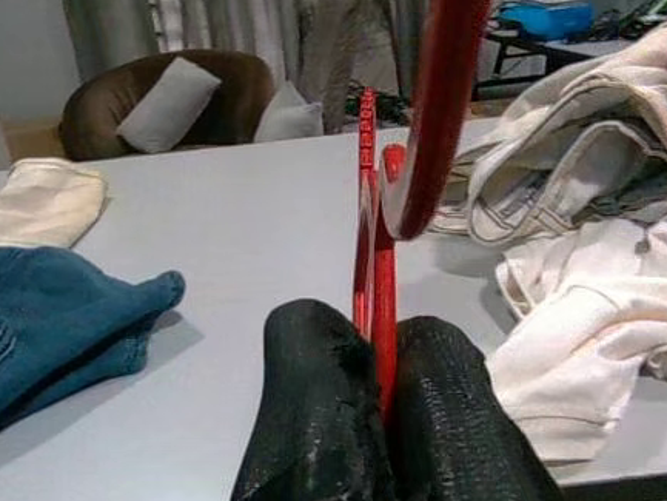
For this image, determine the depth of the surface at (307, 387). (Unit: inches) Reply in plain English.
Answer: Along the camera's viewing axis, the surface at (307, 387) is 2.7 inches out.
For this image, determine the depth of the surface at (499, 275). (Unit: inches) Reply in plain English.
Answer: Along the camera's viewing axis, the surface at (499, 275) is 15.7 inches out.
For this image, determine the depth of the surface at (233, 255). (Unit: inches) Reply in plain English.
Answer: Along the camera's viewing axis, the surface at (233, 255) is 20.7 inches out.
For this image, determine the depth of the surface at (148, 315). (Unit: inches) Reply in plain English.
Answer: Along the camera's viewing axis, the surface at (148, 315) is 15.5 inches out.
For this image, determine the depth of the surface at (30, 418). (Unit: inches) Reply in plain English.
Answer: Along the camera's viewing axis, the surface at (30, 418) is 13.3 inches out.
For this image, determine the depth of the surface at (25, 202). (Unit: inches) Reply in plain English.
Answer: Along the camera's viewing axis, the surface at (25, 202) is 25.0 inches out.
